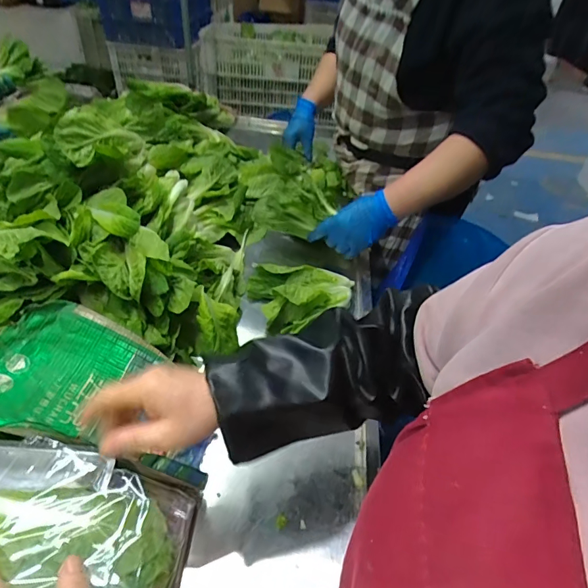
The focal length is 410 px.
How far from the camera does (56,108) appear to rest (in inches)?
36.23

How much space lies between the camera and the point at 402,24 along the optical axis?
76.8 cm

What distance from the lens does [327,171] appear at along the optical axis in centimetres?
106.1

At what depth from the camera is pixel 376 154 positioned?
0.904 metres

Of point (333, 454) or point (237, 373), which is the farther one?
point (333, 454)

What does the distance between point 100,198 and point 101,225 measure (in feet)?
0.156

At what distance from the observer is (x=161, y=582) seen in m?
0.310

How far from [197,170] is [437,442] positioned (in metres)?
0.743

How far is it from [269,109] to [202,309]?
123.7 cm

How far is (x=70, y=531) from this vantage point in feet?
1.026

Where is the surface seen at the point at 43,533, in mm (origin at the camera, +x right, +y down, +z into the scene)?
(-188, 180, 311)

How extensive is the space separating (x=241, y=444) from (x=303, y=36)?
5.896 feet

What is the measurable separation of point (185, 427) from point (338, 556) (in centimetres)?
24.8

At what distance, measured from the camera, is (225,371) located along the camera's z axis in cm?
34.7

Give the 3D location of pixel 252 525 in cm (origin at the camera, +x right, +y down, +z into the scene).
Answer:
(-4.6, 25.8, 46.0)

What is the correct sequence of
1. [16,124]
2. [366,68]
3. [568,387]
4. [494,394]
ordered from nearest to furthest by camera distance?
[568,387] → [494,394] → [366,68] → [16,124]

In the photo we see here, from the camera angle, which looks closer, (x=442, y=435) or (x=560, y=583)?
(x=560, y=583)

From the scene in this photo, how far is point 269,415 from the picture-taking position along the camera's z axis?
1.146 feet

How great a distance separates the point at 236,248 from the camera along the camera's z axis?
82.1cm

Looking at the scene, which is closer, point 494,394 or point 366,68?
point 494,394

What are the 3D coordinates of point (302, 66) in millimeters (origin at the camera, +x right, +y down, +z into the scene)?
(30, -782, 1419)

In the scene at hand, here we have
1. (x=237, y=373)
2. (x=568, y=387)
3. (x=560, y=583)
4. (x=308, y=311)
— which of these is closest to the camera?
(x=560, y=583)

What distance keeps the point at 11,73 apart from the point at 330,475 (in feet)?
3.813
